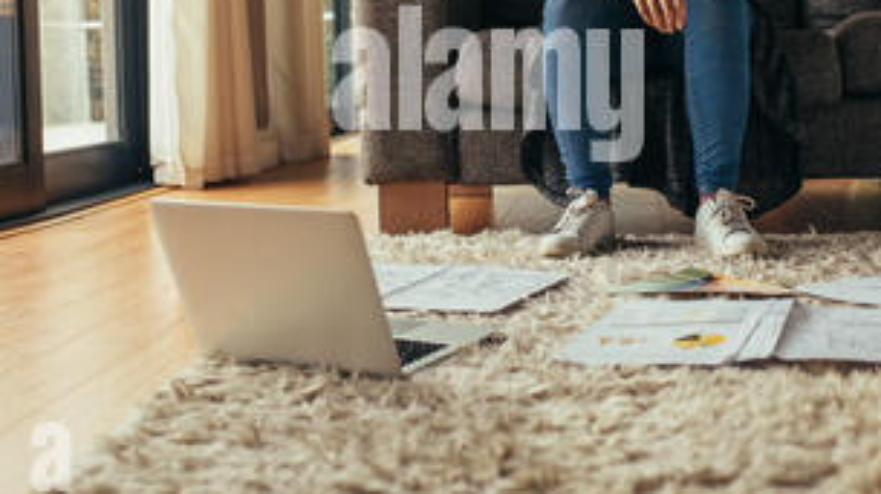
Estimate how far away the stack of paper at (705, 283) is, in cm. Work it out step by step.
Edge pixels: (614, 287), (795, 289)
True size ≈ 23.4 cm
Size in the image = √((795 − 614)² + (289 − 287)²) = 181 px
Focal length ≈ 1090 px
Distance from the camera = focal length × true size ÷ size in the image = 1090 × 23.4 ÷ 181 = 140.9 cm
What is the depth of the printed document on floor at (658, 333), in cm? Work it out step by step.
Edge pixels: (567, 339), (782, 338)
True size ≈ 23.2 cm
Size in the image = √((782 − 567)² + (339 − 338)²) = 215 px
Distance from the camera = focal length × true size ÷ size in the image = 1090 × 23.2 ÷ 215 = 117.6 cm
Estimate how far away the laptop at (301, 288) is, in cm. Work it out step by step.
Edge pixels: (179, 300), (493, 333)
True size ≈ 30.1 cm
Size in the image = √((493 − 179)² + (333 − 300)²) = 316 px
Distance from the camera = focal length × true size ÷ size in the image = 1090 × 30.1 ÷ 316 = 103.8 cm
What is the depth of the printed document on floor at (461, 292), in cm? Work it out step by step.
Edge pixels: (377, 278), (568, 278)
True size ≈ 25.9 cm
Size in the image = 568 − 377 = 191 px
Distance from the camera = focal length × true size ÷ size in the image = 1090 × 25.9 ÷ 191 = 147.8 cm
